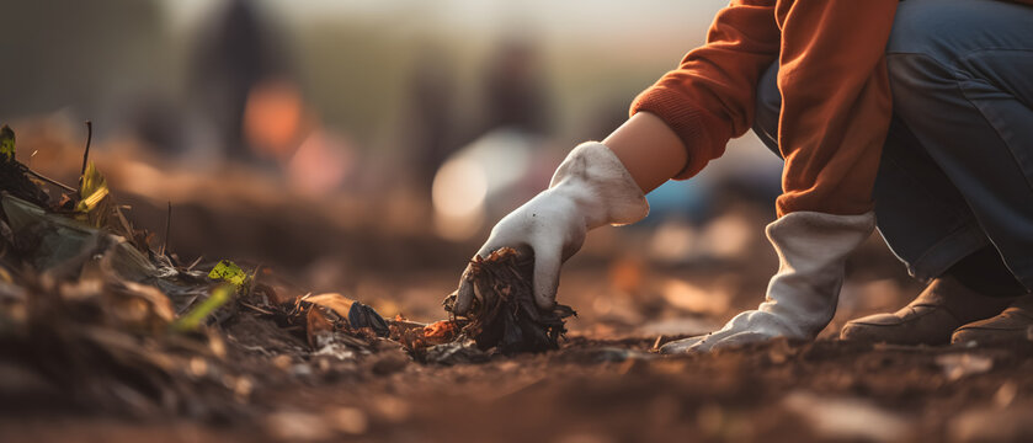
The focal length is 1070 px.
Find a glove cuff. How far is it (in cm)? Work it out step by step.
Position in the image: (600, 186)
Endpoints: (564, 159), (640, 219)
Apparent span = sqrt((640 - 564)^2 + (219 - 159)^2) = 97 px
Physical span ≈ 8.4 cm
Depth = focal length * physical span / apparent span = 1070 * 8.4 / 97 = 92.7 cm
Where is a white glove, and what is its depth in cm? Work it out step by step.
Position in the image: (793, 281)
Endpoints: (663, 352), (869, 212)
Apparent span = sqrt((869 - 663)^2 + (352 - 212)^2) = 249 px
Physical span ≈ 20.9 cm
Depth = focal length * physical span / apparent span = 1070 * 20.9 / 249 = 89.8 cm
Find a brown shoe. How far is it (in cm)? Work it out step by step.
Position in the image: (927, 315)
Endpoints: (840, 337), (1013, 298)
Apparent span = sqrt((1013 - 840)^2 + (337 - 298)^2) = 177 px
Physical span ≈ 16.2 cm
Depth = focal length * physical span / apparent span = 1070 * 16.2 / 177 = 97.9 cm
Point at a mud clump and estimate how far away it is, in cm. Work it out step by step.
Position in the image: (509, 305)
Endpoints: (470, 261), (546, 350)
Apparent span = sqrt((546 - 470)^2 + (350 - 261)^2) = 117 px
Physical span ≈ 9.6 cm
Depth = focal length * physical span / apparent span = 1070 * 9.6 / 117 = 87.8 cm
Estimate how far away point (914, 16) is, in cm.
90.2
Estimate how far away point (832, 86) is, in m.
0.867
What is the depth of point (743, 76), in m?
0.965
